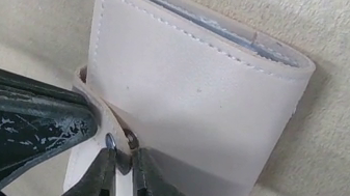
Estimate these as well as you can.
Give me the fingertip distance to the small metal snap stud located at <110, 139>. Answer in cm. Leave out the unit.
0.8
